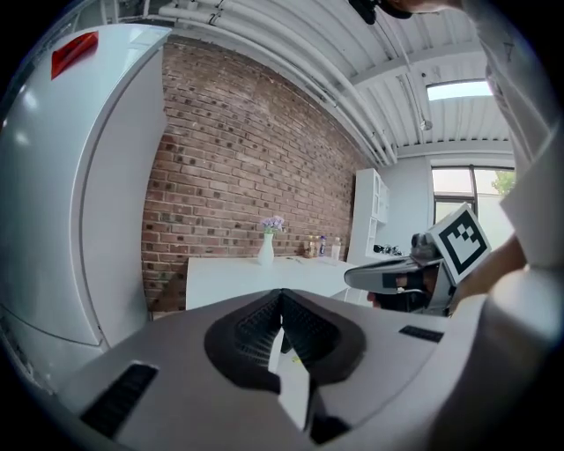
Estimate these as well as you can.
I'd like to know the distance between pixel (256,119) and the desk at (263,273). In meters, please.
The distance is about 1.111 m.
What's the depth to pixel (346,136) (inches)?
The depth is 65.9 in.
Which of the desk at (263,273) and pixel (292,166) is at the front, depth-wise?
That's the desk at (263,273).
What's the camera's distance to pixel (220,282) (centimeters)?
Roughly 51.3 cm from the viewpoint.
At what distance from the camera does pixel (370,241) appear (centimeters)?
Somewhere near 166.5 cm.
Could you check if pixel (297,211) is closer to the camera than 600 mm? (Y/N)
N
